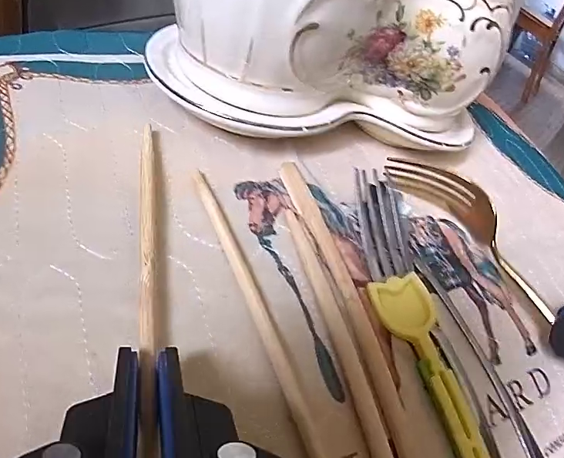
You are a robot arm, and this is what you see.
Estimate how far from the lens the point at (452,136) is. 25 centimeters
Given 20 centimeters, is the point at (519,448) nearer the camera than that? Yes
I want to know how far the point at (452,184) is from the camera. 25 centimeters
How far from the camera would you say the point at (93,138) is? 18 centimeters
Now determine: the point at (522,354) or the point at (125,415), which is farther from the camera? The point at (522,354)
